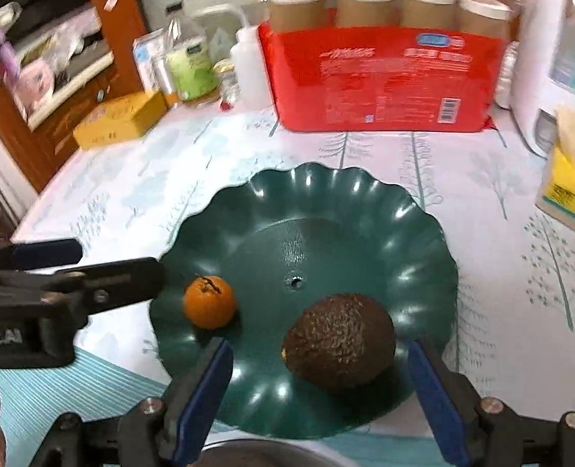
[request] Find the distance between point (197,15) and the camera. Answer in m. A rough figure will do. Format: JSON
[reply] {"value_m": 0.37}
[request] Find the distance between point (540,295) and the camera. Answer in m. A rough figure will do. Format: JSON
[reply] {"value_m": 0.20}
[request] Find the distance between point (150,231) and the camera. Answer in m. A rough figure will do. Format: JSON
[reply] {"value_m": 0.33}
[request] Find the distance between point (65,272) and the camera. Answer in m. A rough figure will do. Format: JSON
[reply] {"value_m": 0.09}
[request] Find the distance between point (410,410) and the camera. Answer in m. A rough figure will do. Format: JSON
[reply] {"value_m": 0.17}
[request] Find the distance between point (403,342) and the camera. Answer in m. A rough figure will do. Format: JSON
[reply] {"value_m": 0.19}
